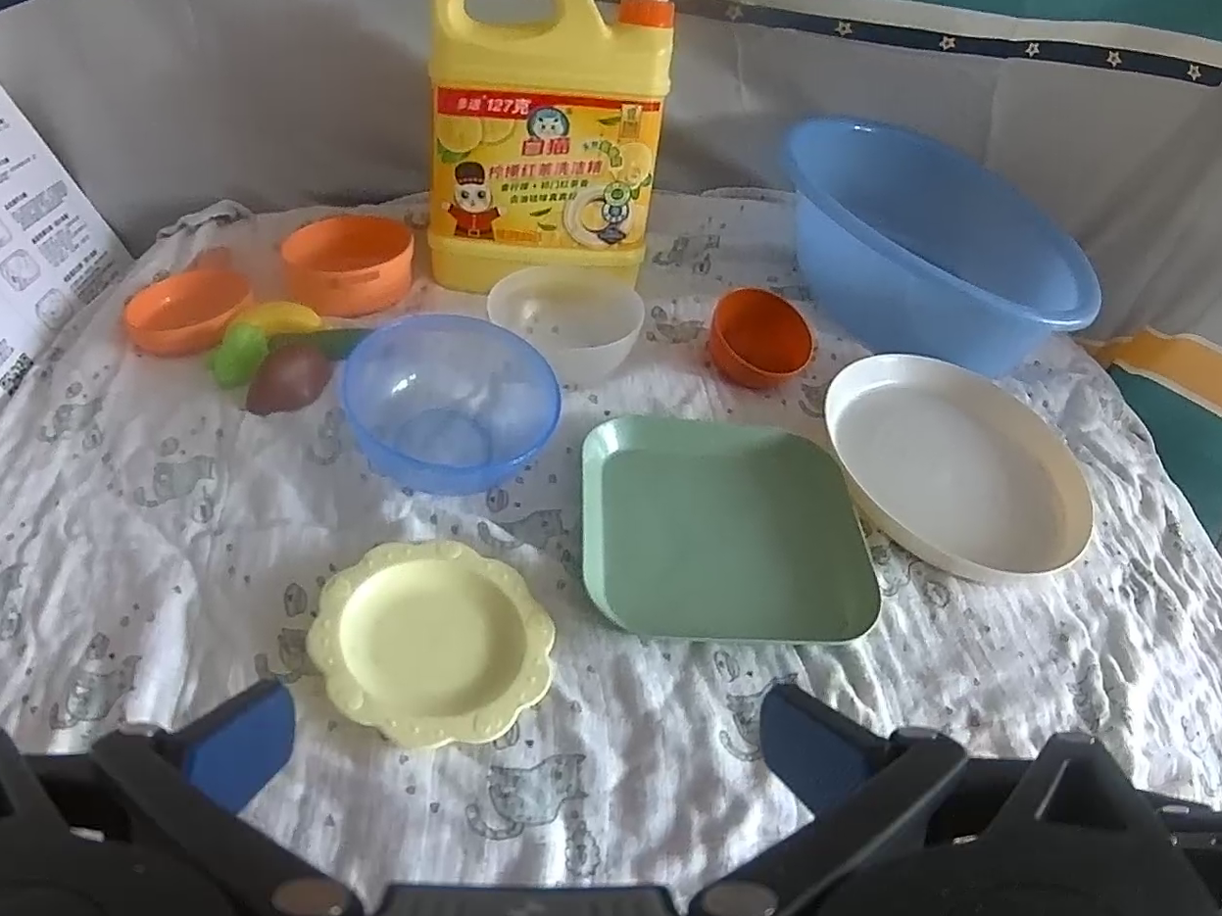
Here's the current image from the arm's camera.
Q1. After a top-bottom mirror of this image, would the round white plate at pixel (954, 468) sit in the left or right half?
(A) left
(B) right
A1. B

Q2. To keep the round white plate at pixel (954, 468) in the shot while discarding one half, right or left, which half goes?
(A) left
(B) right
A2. A

